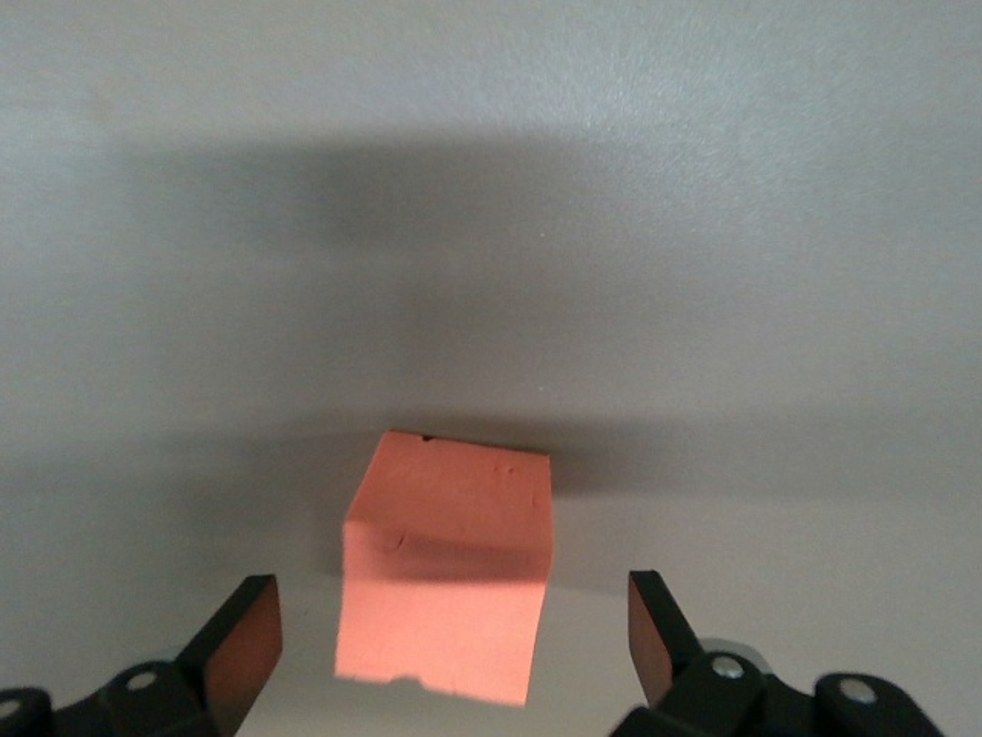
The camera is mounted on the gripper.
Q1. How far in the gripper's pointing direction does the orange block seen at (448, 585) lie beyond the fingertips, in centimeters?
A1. Roughly 1.1 cm.

